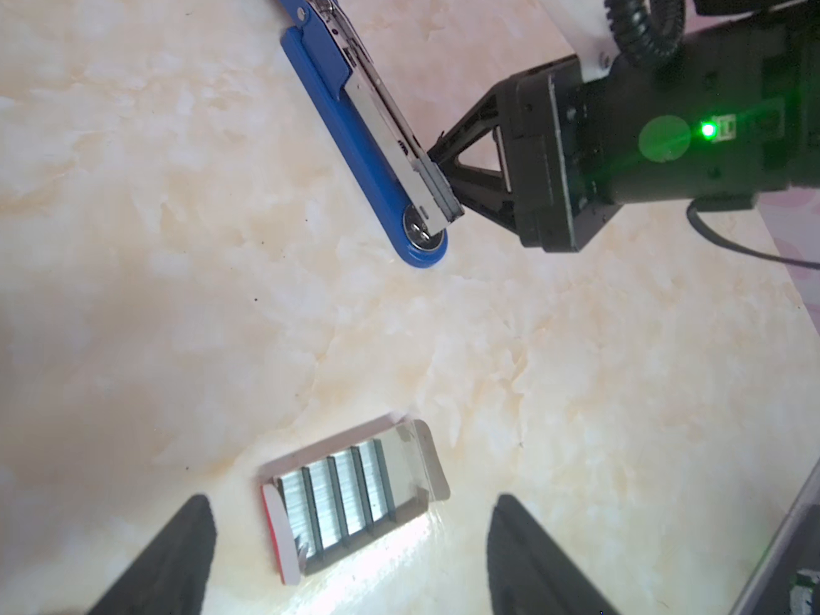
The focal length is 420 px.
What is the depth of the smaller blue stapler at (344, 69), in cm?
23.1
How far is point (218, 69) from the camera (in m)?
0.227
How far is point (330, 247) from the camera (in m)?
0.227
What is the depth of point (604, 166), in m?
0.165
